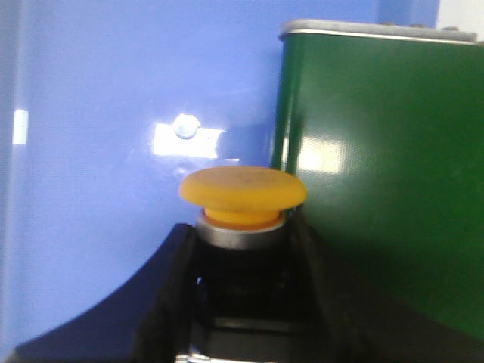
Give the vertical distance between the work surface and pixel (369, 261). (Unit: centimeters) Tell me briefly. Measured up from the work surface, pixel (369, 261) is at 6.9 cm.
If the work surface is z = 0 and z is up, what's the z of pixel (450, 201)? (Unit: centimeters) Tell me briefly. Measured up from the work surface, pixel (450, 201) is at 6.9 cm.
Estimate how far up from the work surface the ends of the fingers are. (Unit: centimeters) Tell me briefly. To bring its tips level with the work surface, the hand must descend 11.5 cm.
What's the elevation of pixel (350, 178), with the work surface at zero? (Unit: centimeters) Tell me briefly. Pixel (350, 178) is 7.0 cm above the work surface.
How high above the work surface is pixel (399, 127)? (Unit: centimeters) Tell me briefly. Measured up from the work surface, pixel (399, 127) is at 7.1 cm.
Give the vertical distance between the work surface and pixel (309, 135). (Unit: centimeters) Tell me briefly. Measured up from the work surface, pixel (309, 135) is at 7.0 cm.
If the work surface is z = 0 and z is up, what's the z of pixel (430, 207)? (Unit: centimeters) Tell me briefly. Measured up from the work surface, pixel (430, 207) is at 6.9 cm.
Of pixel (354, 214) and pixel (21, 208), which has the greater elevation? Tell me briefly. The one that's higher is pixel (354, 214).
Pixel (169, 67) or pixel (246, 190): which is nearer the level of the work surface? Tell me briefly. The one that's lower is pixel (169, 67).
